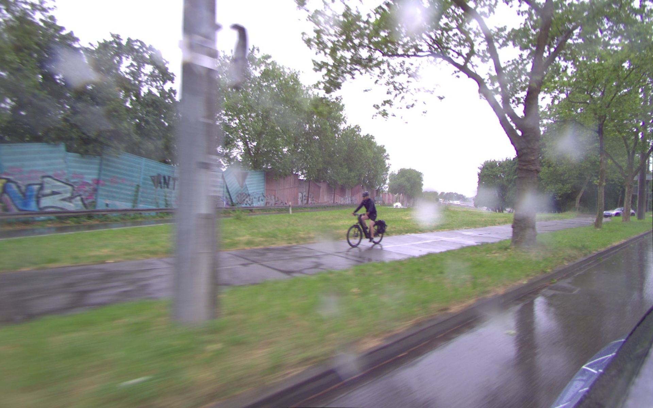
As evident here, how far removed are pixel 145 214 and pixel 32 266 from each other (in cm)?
1877

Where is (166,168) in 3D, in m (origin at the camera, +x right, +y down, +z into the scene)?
(-12.72, -2.47, 27.58)

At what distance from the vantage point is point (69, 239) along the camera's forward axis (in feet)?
38.9

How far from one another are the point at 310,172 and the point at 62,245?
4486cm

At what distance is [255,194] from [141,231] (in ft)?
83.0

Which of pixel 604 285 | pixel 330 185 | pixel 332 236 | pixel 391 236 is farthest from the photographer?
pixel 330 185

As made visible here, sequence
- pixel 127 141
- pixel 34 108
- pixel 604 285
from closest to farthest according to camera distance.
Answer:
pixel 604 285, pixel 34 108, pixel 127 141

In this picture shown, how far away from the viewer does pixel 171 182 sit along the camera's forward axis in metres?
28.0

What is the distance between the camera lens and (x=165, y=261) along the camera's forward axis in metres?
7.95

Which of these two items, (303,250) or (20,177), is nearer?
(303,250)

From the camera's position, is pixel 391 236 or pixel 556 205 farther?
pixel 556 205

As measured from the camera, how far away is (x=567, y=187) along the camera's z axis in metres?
54.2

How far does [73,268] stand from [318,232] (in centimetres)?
890

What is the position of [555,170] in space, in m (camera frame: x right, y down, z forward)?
(40.95, -4.97, 59.35)

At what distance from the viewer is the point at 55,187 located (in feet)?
65.6

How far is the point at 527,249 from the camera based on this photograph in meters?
9.17

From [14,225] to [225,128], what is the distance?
20939 mm

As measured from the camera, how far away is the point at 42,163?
1937cm

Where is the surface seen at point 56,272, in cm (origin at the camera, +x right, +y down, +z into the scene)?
(-523, 137, 665)

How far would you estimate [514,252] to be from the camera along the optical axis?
29.7 ft

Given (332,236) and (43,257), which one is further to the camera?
(332,236)

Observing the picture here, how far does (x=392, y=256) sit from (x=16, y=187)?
20643 millimetres

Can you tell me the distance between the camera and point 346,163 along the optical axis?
2821 inches
